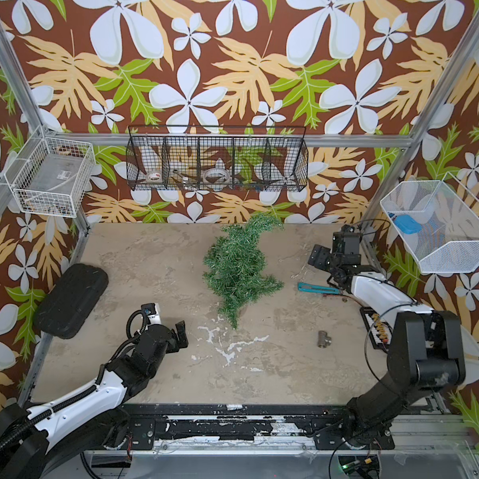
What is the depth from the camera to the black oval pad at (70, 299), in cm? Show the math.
Physical size ≈ 16.4 cm
Opposite edges: (50, 286), (90, 312)
Size in the image = √((90 - 50)² + (312 - 286)²) = 48 px
Focal length ≈ 290 px
Depth = focal length × physical size / size in the image = 290 × 16.4 / 48 = 99.1 cm
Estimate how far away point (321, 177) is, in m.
1.087
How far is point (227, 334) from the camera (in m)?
0.933
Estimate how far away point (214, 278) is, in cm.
80.6
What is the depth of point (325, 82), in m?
0.829
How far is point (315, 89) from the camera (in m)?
0.847
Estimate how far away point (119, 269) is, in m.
1.093
